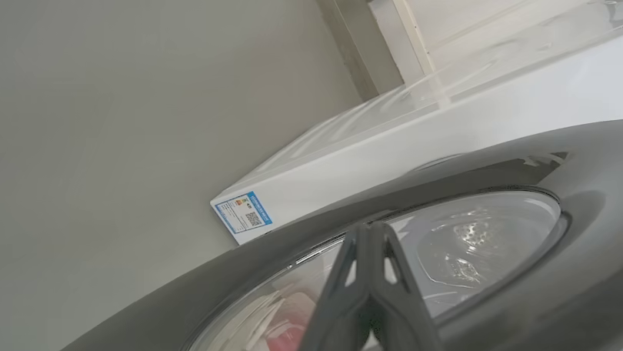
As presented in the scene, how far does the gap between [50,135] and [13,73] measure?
84mm

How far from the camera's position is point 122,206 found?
23.18 inches

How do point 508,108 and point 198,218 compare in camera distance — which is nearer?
point 508,108

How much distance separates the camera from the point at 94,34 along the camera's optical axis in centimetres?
60.1

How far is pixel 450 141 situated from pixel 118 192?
0.465 m

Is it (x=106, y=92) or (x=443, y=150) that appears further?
(x=106, y=92)

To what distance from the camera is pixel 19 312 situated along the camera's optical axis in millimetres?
478

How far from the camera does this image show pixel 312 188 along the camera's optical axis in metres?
0.567

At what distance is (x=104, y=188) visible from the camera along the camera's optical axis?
0.575 m

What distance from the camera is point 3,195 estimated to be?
1.610 feet

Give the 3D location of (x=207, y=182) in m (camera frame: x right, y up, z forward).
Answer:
(-0.178, -0.012, 0.702)

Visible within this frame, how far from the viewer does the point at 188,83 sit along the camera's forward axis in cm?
70.9

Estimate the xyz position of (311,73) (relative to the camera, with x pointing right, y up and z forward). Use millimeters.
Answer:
(-1, 262, 991)

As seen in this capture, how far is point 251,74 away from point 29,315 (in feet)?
1.766

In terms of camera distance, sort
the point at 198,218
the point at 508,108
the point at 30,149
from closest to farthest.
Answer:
the point at 508,108, the point at 30,149, the point at 198,218

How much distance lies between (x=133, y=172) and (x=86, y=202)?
7.7cm

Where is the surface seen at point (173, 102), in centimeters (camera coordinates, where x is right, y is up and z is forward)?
(-22.7, 12.1, 67.7)

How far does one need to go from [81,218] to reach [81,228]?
0.013 m

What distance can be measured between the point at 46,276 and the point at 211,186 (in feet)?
0.865

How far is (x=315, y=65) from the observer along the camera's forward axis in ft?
3.335

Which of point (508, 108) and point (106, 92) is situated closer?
point (508, 108)

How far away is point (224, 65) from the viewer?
2.538 ft

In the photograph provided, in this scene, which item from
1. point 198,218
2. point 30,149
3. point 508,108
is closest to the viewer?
point 508,108
